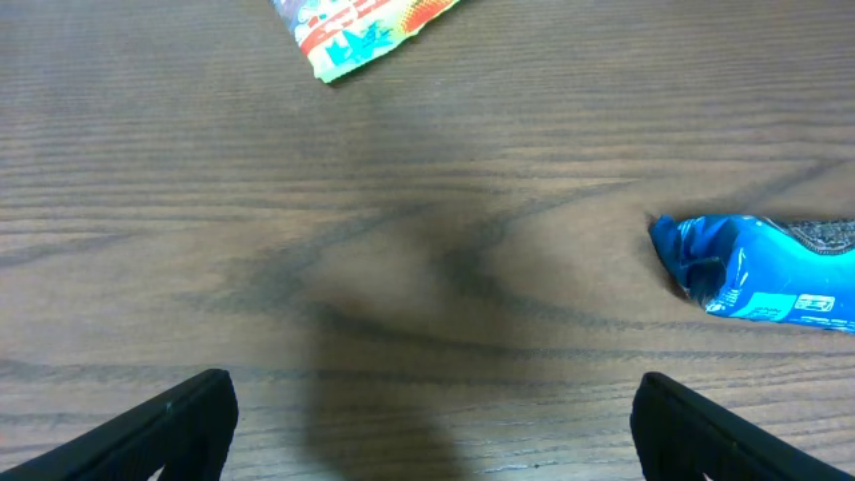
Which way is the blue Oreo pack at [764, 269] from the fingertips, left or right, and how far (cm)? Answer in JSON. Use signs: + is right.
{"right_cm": 12.9}

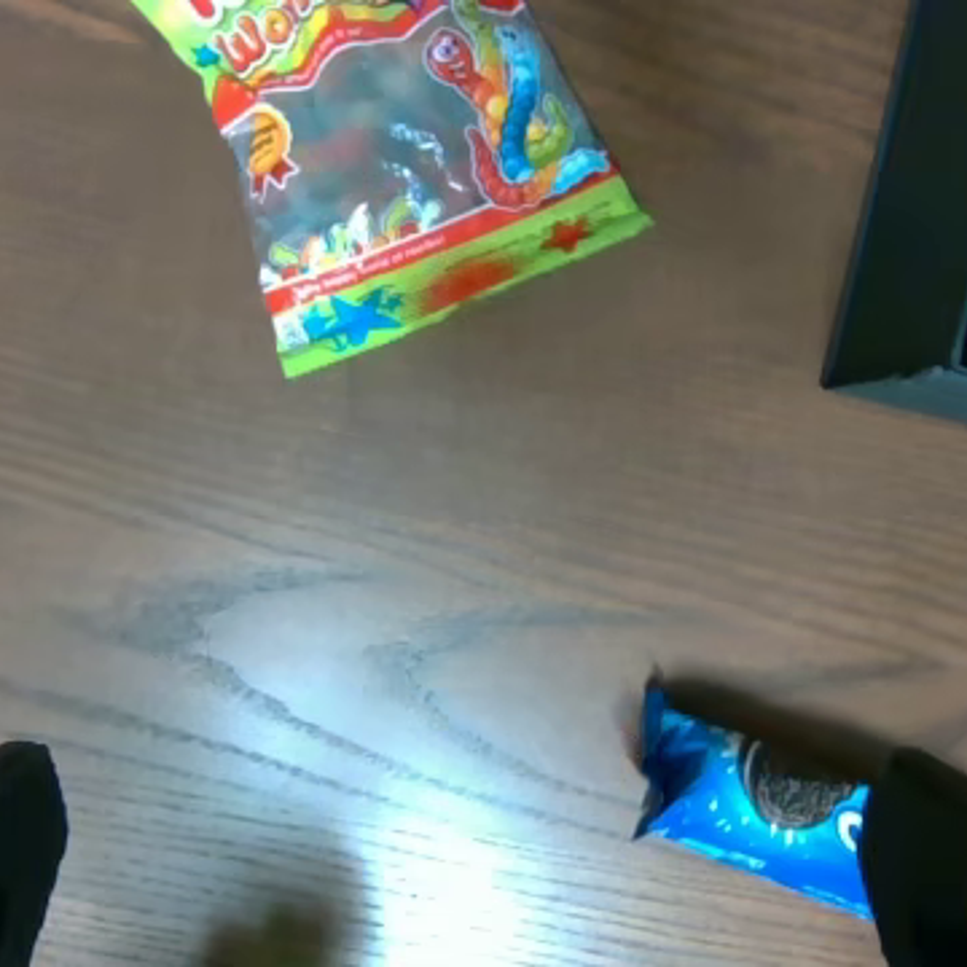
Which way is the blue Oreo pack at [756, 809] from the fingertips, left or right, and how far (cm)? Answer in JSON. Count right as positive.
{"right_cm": 10.4}

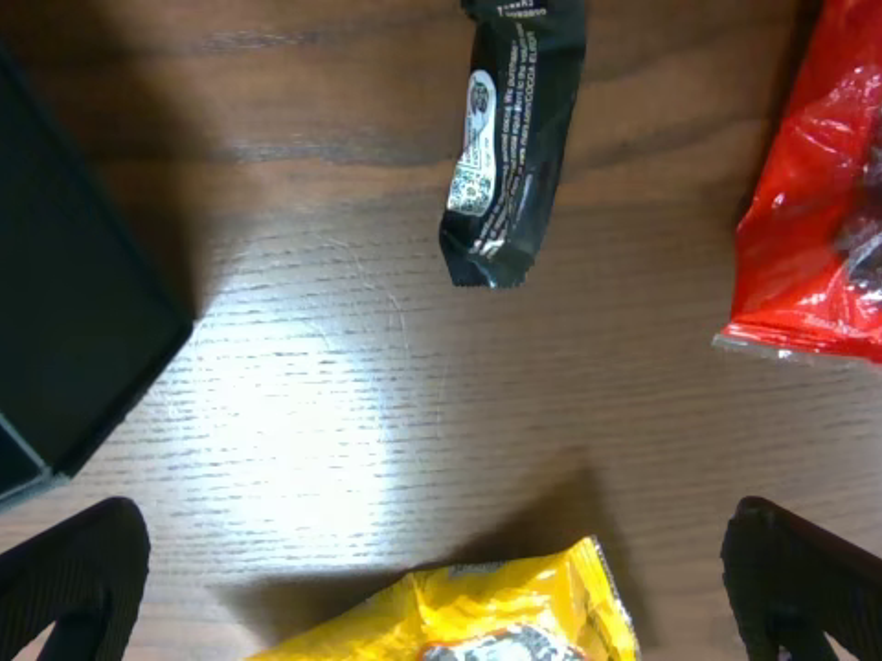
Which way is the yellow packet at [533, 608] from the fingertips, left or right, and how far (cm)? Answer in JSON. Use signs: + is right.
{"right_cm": 3.5}

